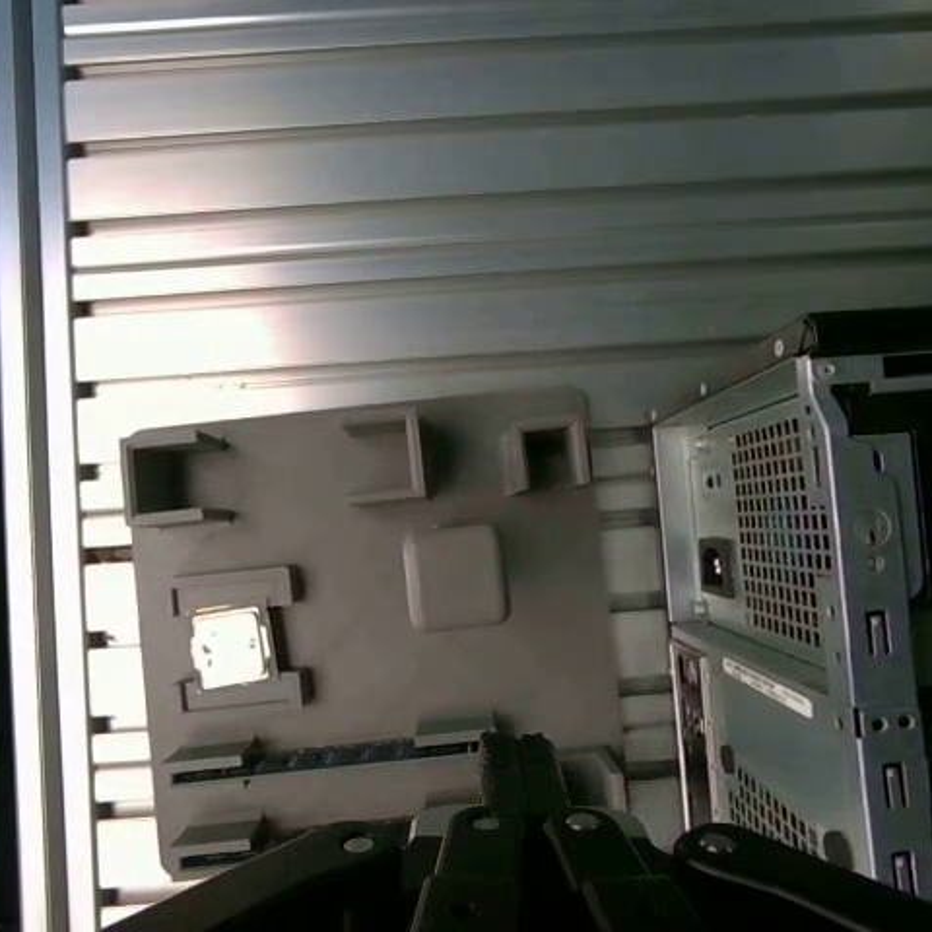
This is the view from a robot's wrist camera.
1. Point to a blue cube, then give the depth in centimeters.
The camera can't see the blue cube from here.
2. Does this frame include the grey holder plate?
yes
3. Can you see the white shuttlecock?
no
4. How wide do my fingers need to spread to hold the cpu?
3.6 cm
